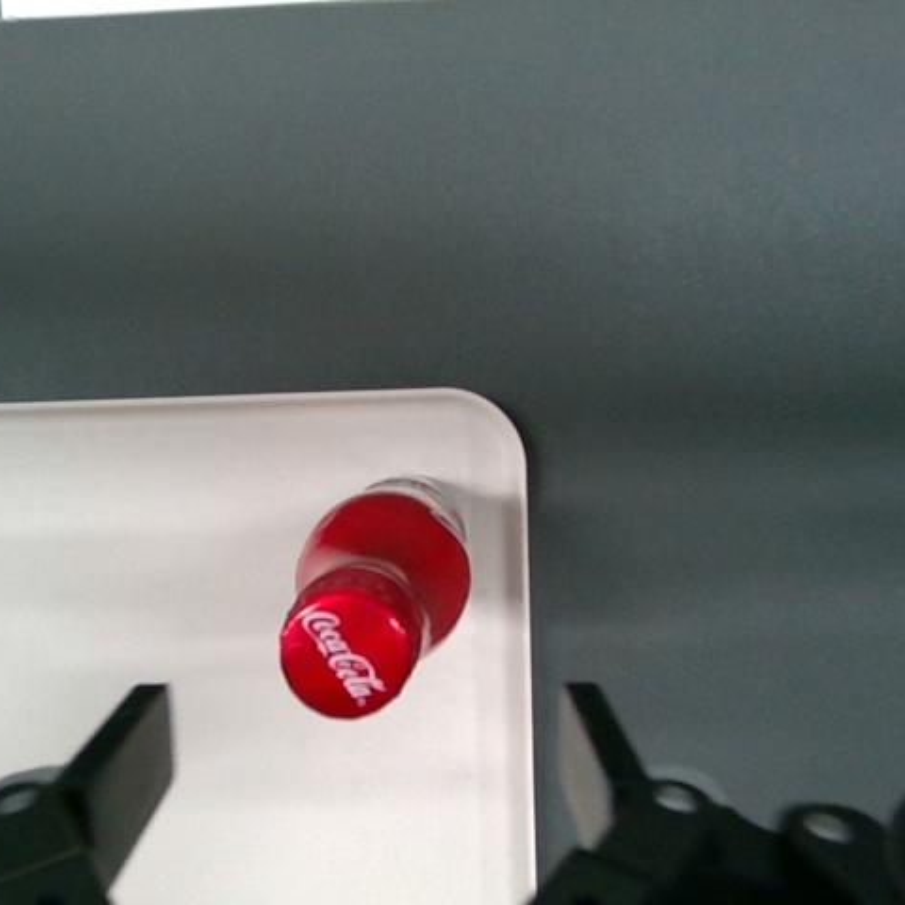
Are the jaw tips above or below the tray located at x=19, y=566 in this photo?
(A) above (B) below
(B) below
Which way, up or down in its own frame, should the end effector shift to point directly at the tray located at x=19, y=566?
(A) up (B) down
(B) down
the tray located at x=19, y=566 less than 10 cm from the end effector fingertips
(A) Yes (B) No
(B) No
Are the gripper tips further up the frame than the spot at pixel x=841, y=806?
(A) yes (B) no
(A) yes
